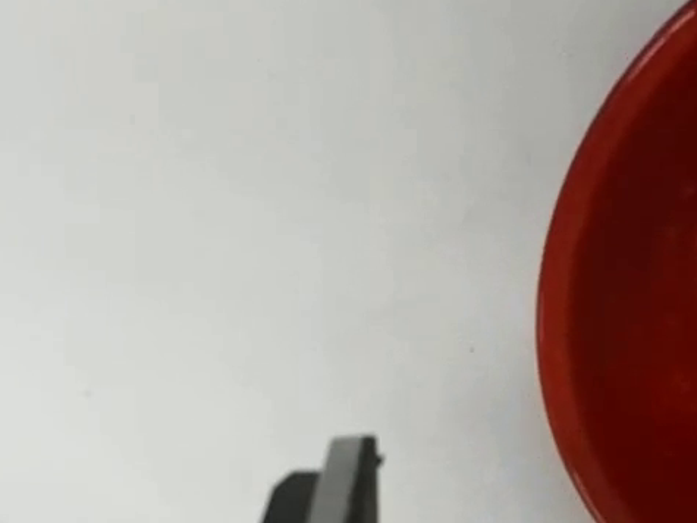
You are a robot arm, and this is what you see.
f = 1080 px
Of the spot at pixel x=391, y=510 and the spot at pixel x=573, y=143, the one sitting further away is the spot at pixel x=391, y=510.
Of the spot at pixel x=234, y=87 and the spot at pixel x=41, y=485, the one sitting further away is the spot at pixel x=41, y=485.
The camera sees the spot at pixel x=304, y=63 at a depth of 267mm.
